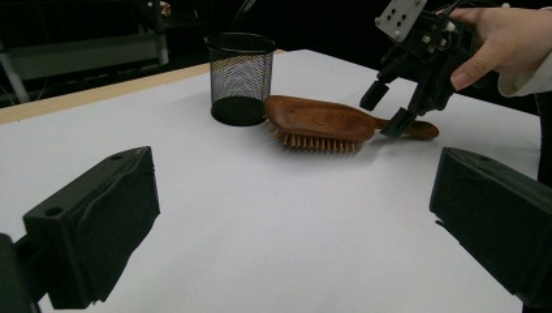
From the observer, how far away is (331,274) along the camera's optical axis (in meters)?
0.21

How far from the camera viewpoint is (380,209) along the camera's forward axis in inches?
10.73

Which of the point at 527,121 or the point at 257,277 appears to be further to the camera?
the point at 527,121

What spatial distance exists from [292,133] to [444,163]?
0.23 metres

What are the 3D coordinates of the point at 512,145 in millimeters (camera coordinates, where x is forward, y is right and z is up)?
(404, 341, 16)

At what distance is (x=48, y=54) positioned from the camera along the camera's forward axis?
1.37 m

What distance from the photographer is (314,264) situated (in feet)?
0.71

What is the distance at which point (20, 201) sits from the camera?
23.9 centimetres

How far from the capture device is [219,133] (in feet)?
1.17

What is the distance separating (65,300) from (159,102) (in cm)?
38.8

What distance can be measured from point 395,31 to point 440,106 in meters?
0.10

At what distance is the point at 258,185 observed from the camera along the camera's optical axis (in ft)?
0.93

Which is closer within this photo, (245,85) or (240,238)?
(240,238)

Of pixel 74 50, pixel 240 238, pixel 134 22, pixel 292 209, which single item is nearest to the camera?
pixel 240 238

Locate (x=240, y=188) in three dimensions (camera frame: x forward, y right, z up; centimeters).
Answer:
(27.8, -3.5, -3.1)

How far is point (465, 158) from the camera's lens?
8.0cm

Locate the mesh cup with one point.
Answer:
(240, 78)

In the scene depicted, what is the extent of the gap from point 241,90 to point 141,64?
86.88 inches
